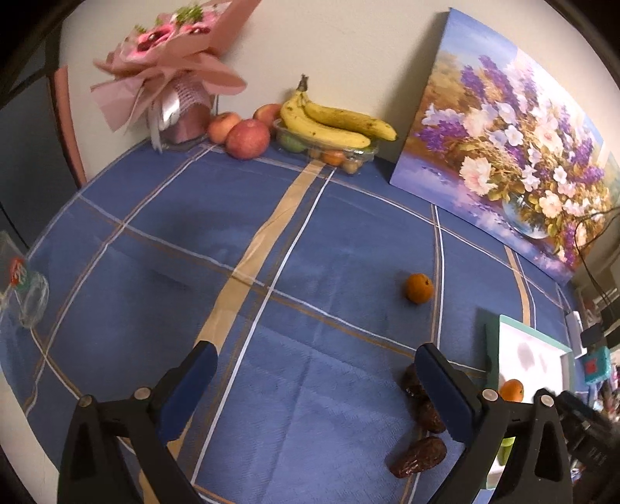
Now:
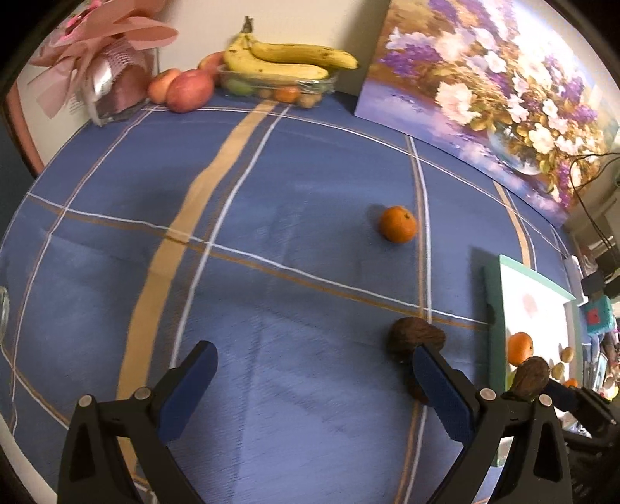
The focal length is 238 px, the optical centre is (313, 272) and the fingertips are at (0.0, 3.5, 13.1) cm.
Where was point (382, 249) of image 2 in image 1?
[405, 308]
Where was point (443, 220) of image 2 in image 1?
[456, 284]
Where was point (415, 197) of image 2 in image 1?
[435, 264]
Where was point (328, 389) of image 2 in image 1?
[354, 411]
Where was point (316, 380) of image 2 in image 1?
[346, 404]
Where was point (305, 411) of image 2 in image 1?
[334, 428]
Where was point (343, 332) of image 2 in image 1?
[370, 369]
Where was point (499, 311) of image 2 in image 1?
[495, 362]
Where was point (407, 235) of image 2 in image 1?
[425, 297]
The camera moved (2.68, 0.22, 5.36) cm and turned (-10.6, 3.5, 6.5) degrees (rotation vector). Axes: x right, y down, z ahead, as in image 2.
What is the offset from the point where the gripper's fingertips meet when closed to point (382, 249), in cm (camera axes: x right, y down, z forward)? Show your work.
In image 1: (405, 308)
Lens distortion: small
Corrected for the turn = (405, 308) rotated by (10.6, -3.5, -6.5) degrees = (389, 254)
Parallax in x = 389 − 382 = 7 px, too small to triangulate
Estimated depth ≈ 21.1 cm
Right of the camera ≈ 6.3 cm
Down from the camera ≈ -2.1 cm
From the fingertips = (right, down, depth) − fingertips = (6.3, -2.1, 21.1) − (0.0, 3.5, 13.1) = (6.3, -5.6, 8.0) cm
Between the fingers? no
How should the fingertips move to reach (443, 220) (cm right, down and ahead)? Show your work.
In image 1: (456, 284)
Lens distortion: too large to triangulate
Estimated depth ≈ 24.4 cm
Right of the camera ≈ 15.1 cm
Down from the camera ≈ -6.1 cm
From the fingertips = (right, down, depth) − fingertips = (15.1, -6.1, 24.4) − (0.0, 3.5, 13.1) = (15.1, -9.6, 11.3) cm
Between the fingers? no
